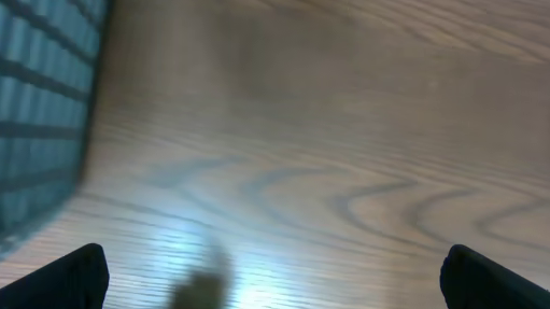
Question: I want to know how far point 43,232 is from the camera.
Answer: 39.1cm

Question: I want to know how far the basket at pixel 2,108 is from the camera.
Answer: 19.9cm

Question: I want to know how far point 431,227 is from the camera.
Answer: 44.4cm

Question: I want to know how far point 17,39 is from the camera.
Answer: 20.1cm

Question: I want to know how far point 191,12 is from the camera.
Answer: 40.5cm

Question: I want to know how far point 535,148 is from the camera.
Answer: 46.0cm

